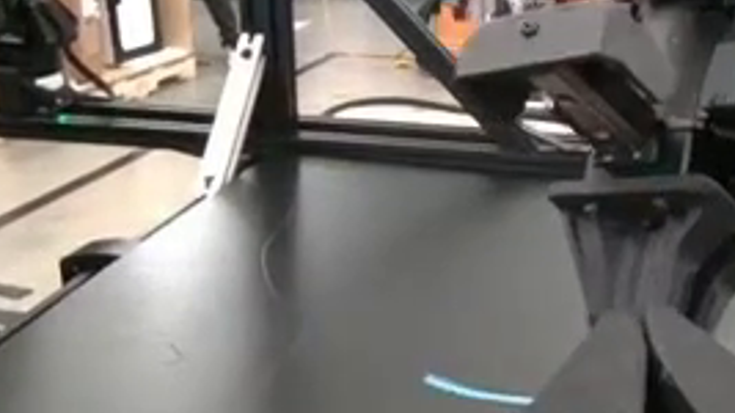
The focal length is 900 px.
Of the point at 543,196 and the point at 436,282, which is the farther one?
the point at 543,196

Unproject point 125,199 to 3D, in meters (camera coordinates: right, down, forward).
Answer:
(-0.806, -0.026, 3.288)

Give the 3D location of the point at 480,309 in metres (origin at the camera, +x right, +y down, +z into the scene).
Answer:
(0.067, 0.060, 0.516)

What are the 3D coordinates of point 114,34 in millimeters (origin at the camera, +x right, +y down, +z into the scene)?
(-982, -693, 3823)

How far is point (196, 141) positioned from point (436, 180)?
243mm

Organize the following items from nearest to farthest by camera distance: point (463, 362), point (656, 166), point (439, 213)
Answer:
1. point (656, 166)
2. point (463, 362)
3. point (439, 213)

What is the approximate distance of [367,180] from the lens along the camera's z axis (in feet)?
2.39

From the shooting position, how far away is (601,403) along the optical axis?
76 millimetres

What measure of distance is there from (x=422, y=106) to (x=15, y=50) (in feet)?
1.20

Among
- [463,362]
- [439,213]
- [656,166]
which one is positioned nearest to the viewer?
[656,166]

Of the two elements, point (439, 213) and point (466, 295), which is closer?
point (466, 295)

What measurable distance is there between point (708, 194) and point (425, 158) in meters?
0.52

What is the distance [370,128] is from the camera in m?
0.82

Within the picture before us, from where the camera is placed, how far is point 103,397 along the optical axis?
17.84 inches

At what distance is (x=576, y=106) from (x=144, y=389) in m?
0.29

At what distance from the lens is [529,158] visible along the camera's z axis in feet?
2.45

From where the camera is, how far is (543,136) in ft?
2.49

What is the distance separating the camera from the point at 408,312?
0.52 meters

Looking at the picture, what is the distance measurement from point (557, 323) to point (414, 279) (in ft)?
0.33

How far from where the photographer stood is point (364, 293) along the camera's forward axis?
542mm

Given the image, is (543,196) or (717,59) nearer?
(717,59)

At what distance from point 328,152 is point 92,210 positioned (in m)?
2.52

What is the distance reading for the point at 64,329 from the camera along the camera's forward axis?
0.52 metres
